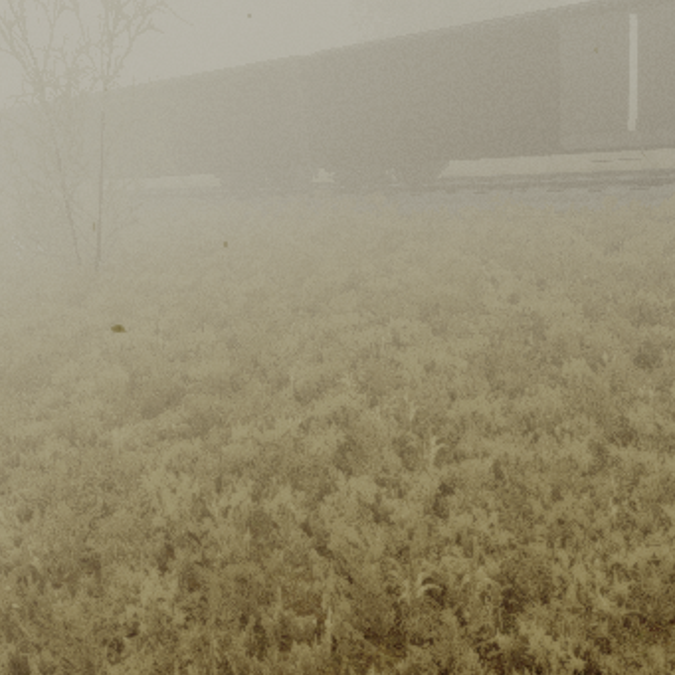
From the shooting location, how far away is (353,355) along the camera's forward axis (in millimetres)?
10195

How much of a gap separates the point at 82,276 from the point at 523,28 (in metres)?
13.7

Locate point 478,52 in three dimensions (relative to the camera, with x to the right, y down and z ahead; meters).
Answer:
(3.90, -8.15, 17.99)

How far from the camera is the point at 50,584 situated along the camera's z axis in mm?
6077

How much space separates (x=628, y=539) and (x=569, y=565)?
0.89 m

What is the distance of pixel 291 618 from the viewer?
5.61m

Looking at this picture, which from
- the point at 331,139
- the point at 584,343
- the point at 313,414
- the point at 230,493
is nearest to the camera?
the point at 230,493

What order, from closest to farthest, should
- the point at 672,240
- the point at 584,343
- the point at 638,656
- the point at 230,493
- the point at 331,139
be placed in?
the point at 638,656 < the point at 230,493 < the point at 584,343 < the point at 672,240 < the point at 331,139

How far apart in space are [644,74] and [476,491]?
1743 cm

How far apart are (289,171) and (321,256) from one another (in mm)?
7661

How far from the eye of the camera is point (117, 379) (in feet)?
33.1

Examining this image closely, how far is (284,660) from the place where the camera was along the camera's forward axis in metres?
5.50

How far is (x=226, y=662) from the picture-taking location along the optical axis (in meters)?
5.22

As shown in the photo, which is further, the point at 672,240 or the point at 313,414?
the point at 672,240

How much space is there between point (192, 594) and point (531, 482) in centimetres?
323

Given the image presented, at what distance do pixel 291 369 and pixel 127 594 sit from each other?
4.69 meters

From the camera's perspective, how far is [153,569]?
5.86 m

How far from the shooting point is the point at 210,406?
349 inches

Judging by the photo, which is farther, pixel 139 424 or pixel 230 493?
pixel 139 424

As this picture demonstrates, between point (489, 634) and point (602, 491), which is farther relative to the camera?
point (602, 491)

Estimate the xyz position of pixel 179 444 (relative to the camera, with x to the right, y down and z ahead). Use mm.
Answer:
(-1911, 1244, 7494)

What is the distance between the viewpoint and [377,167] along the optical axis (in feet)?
70.1

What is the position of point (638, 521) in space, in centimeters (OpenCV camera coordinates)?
(263, 160, 645)
